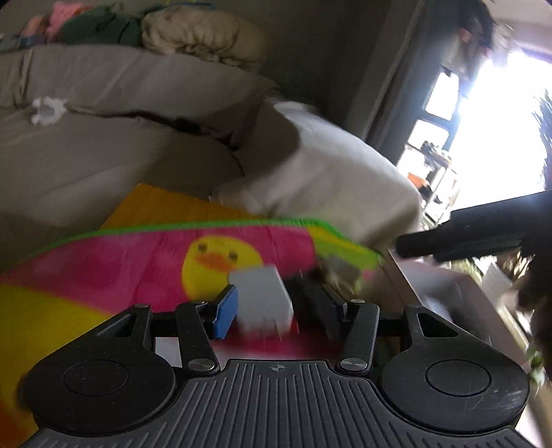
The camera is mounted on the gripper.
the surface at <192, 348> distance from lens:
6.7 cm
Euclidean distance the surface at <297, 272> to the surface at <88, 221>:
34.2 cm
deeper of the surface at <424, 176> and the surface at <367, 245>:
the surface at <424, 176>
